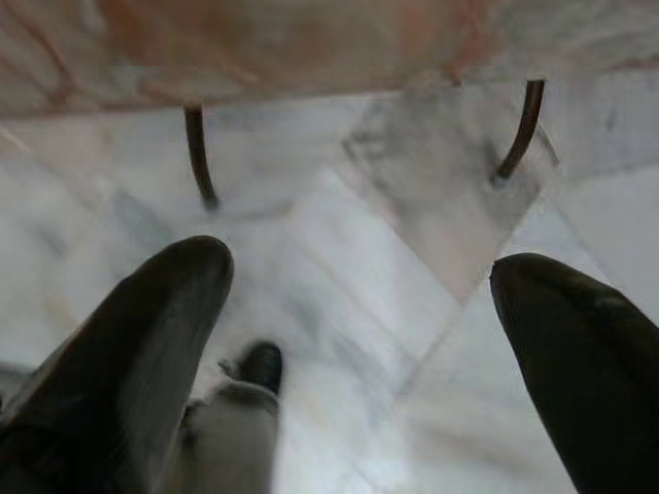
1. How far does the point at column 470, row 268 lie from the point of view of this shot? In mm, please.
669 mm
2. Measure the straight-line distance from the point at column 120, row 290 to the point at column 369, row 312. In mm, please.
599 mm
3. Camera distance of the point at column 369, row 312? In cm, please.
65.5 cm
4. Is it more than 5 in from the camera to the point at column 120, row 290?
nope
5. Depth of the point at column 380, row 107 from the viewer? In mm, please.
678 mm
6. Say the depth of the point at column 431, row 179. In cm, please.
67.5 cm
